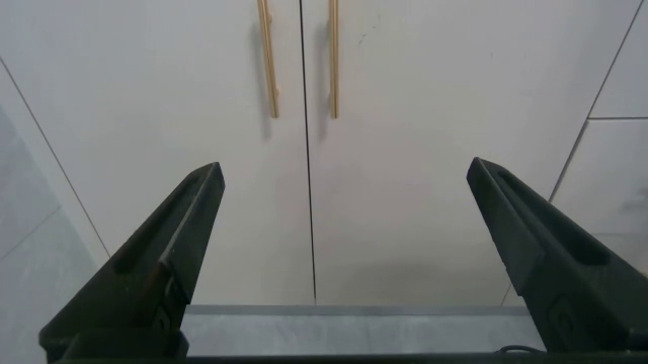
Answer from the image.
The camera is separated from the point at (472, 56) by 40.4 cm.
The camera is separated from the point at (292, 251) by 59.7 cm.
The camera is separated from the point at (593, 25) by 38.7 cm.
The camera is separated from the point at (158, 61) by 40.0 cm.
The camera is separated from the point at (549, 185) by 52.2 cm.
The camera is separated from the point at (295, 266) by 62.2 cm.
